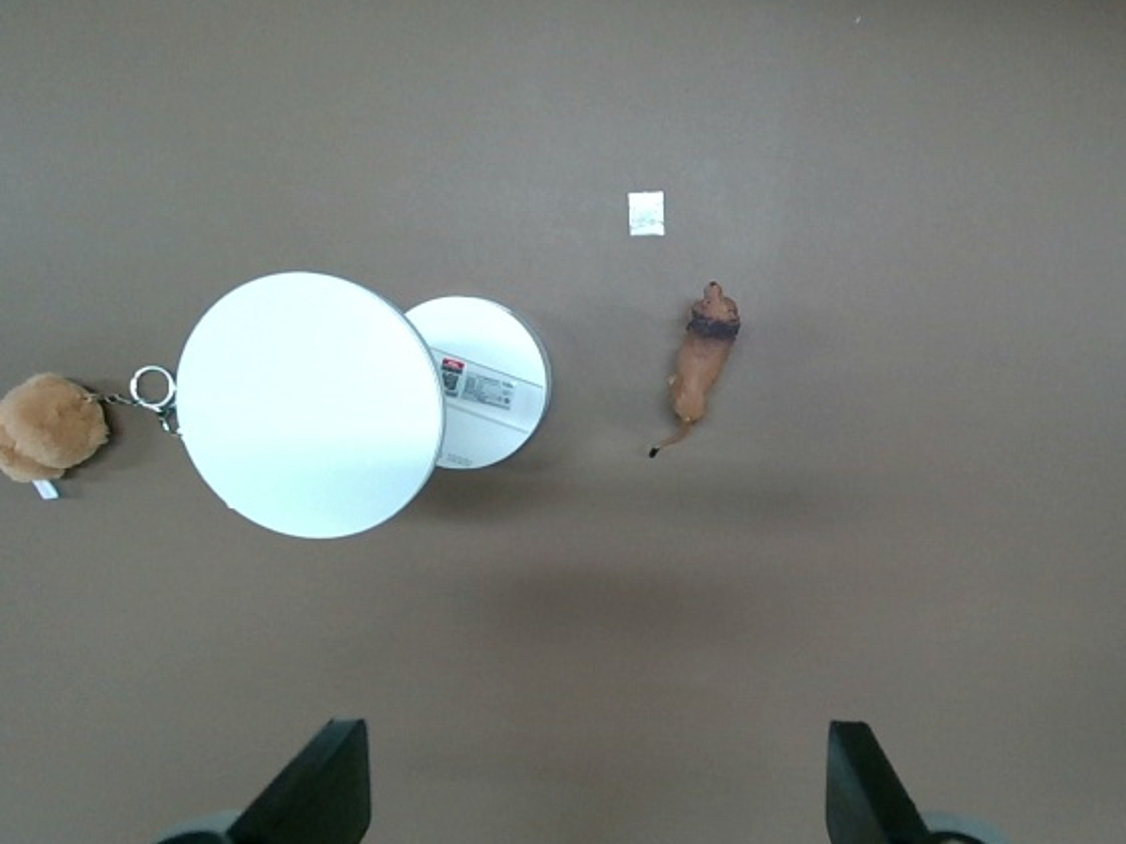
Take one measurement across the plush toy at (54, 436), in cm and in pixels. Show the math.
Real size ≈ 7.3 cm
Opposite edges: (54, 374), (54, 479)
Size in the image = 479 − 374 = 105 px
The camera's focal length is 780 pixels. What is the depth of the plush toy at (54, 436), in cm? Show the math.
Depth = focal length × real size ÷ size in the image = 780 × 7.3 ÷ 105 = 54.2 cm
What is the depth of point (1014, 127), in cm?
54.2
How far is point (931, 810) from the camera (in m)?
0.623
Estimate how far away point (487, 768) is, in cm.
60.6
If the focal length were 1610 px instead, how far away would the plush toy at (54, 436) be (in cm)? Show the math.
Depth = focal length × real size ÷ size in the image = 1610 × 7.3 ÷ 105 = 111.9 cm
